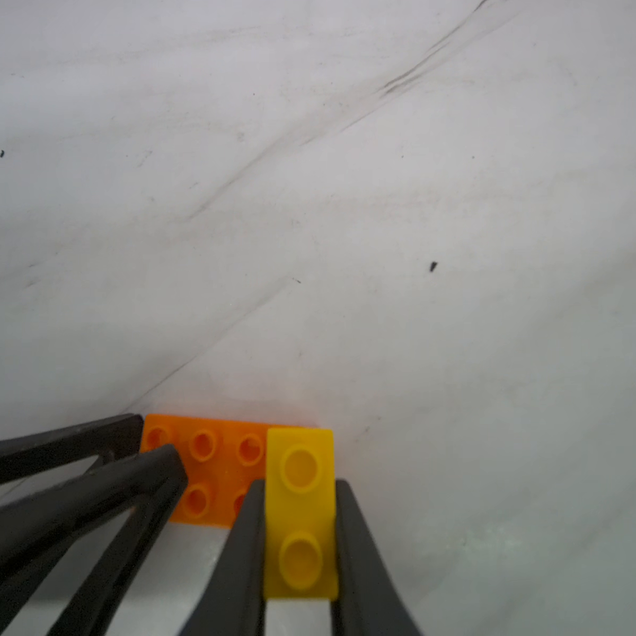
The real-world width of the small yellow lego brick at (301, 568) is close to 1.6 centimetres.
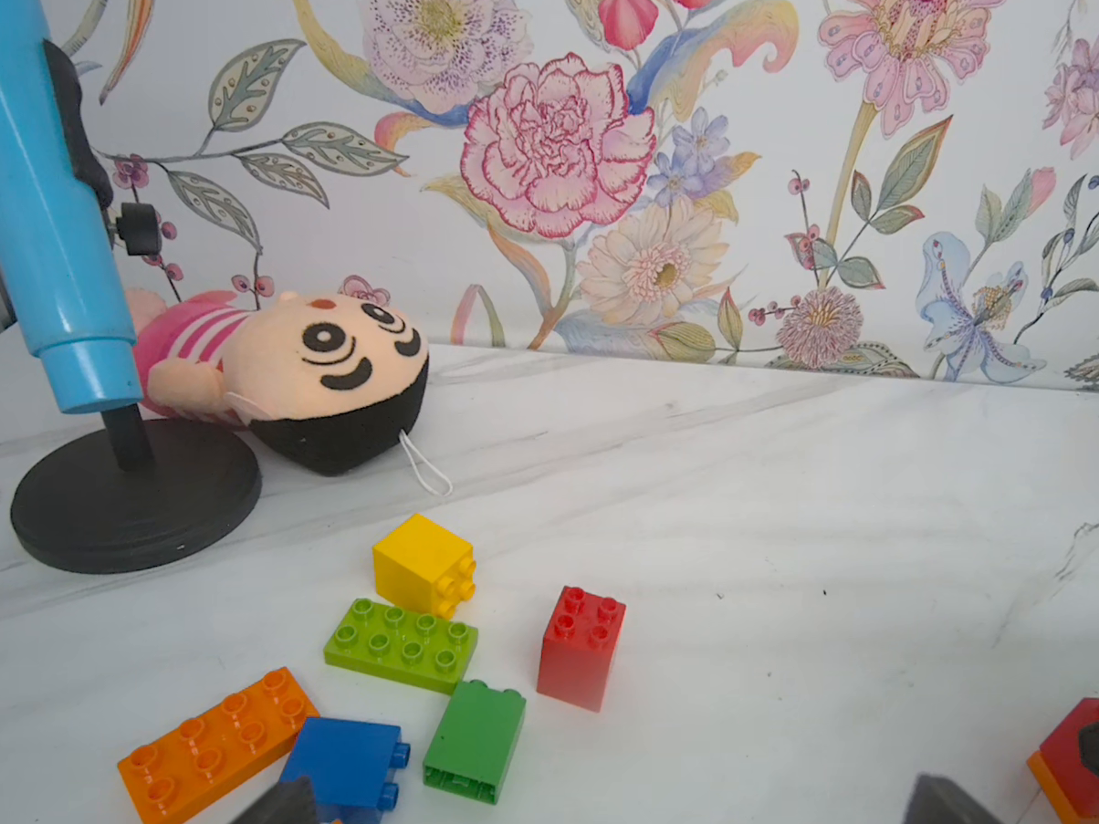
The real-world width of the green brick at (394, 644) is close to 3.2 centimetres.
